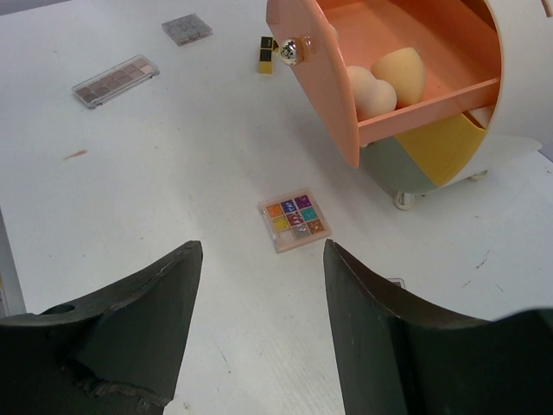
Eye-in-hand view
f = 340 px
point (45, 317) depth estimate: 6.6 centimetres.
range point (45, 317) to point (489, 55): 36.9 centimetres.
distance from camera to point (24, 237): 39.7 centimetres.
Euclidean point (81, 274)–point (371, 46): 39.2 centimetres.
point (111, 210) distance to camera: 42.2 centimetres.
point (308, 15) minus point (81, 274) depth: -12.0 centimetres.
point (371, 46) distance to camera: 33.2 centimetres.
